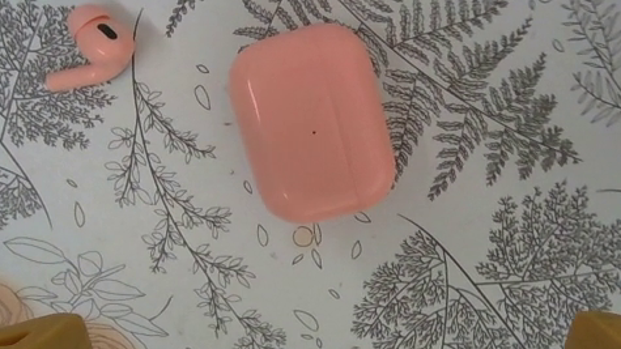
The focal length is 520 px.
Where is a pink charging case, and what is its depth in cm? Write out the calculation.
Location: (309, 120)
Edges: (286, 33), (342, 215)
Apparent span = √((342 - 286)² + (215 - 33)²) = 190 px
Physical span ≈ 5.8 cm
Distance = focal length × physical span / apparent span = 520 × 5.8 / 190 = 15.9 cm
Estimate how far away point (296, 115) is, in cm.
15.3
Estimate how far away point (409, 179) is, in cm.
17.9
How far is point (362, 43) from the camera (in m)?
0.16
